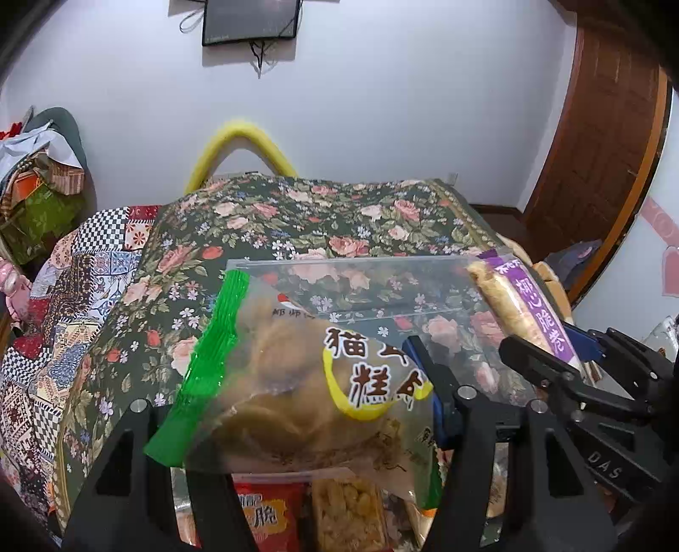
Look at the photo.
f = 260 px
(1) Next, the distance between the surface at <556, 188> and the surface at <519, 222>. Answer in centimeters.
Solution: 47.4cm.
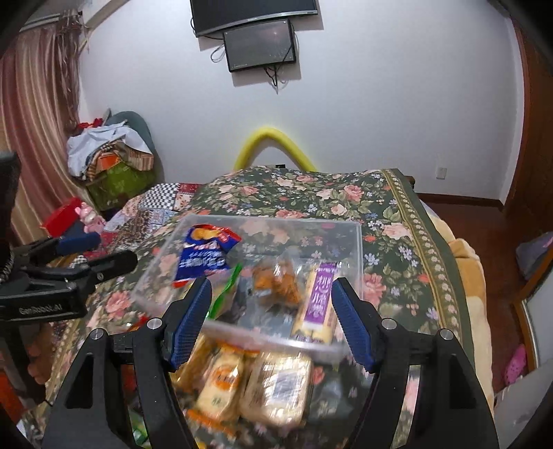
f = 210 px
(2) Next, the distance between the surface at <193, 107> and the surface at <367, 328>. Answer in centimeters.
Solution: 153.9cm.
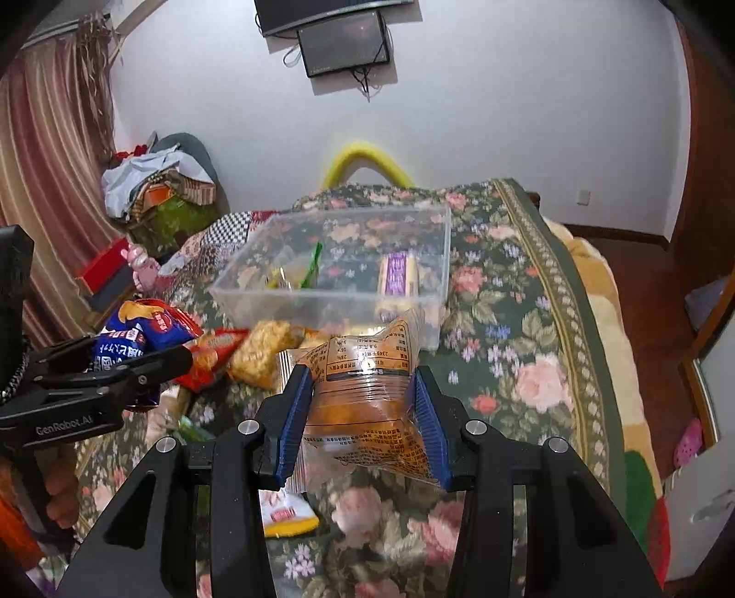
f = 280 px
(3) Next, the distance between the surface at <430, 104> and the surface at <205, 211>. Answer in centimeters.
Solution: 136.8cm.
